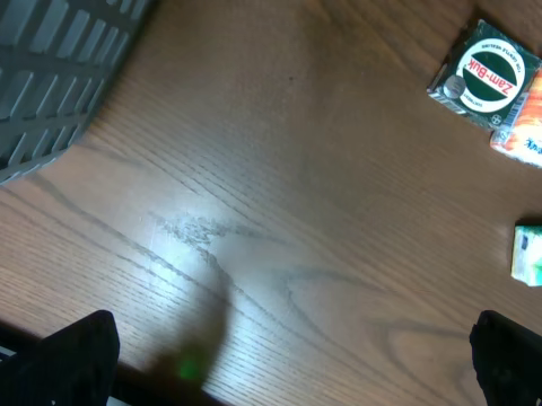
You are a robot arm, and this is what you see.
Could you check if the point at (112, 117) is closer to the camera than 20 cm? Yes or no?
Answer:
no
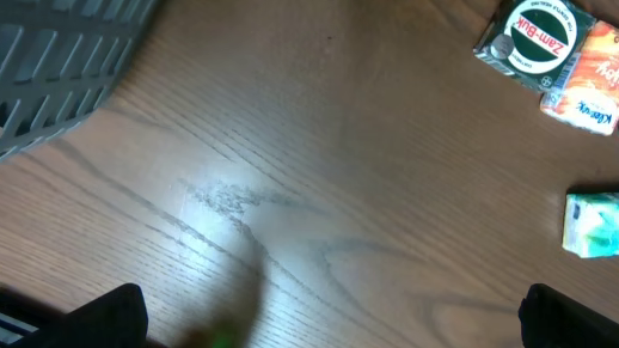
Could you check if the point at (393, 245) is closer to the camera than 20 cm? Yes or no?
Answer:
no
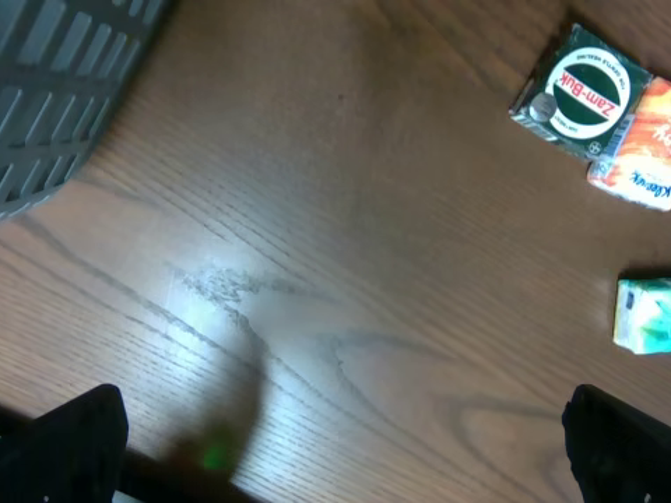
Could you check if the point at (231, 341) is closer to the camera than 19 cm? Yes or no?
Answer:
no
